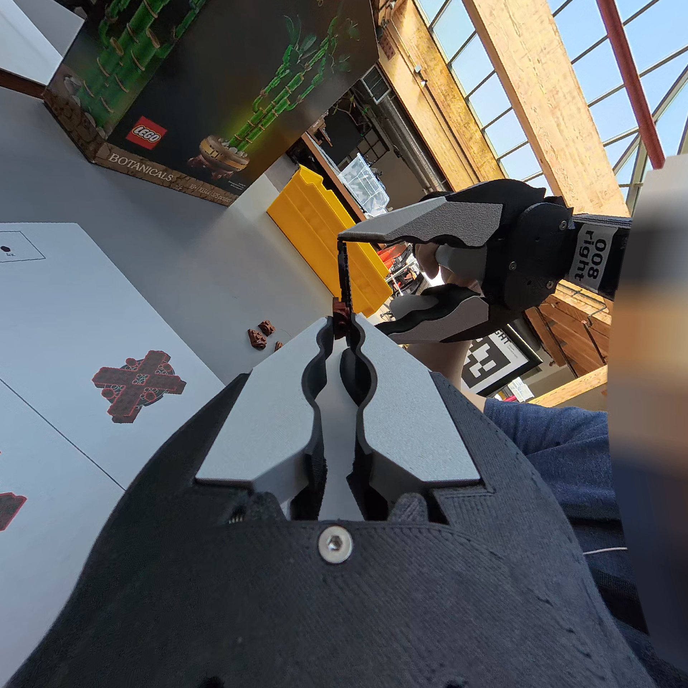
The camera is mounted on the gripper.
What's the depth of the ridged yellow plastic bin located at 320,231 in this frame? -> 54.0 centimeters
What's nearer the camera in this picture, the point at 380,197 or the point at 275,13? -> the point at 275,13
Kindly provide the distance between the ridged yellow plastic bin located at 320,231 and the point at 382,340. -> 48.0 centimeters
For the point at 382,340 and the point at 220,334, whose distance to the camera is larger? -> the point at 220,334
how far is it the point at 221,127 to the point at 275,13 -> 10.1 centimeters
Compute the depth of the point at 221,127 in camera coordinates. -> 28.4 centimeters
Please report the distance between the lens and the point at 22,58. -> 23.7 centimeters
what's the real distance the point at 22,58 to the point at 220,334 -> 27.6 centimeters
